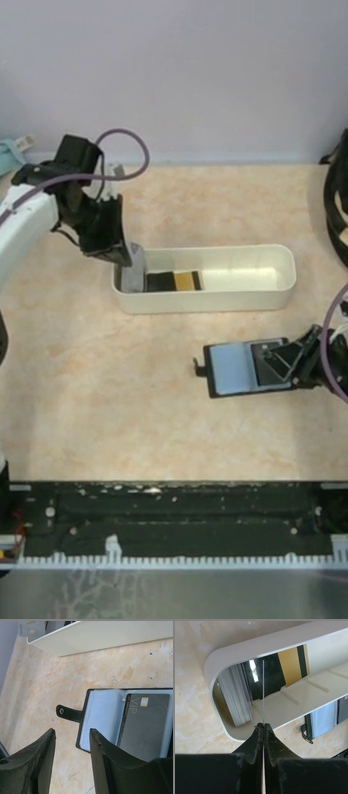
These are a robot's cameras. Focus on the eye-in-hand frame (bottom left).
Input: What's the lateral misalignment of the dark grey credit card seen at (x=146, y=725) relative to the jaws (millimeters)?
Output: right 84 millimeters
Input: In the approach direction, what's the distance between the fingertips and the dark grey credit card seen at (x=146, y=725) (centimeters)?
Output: approx. 2 centimeters
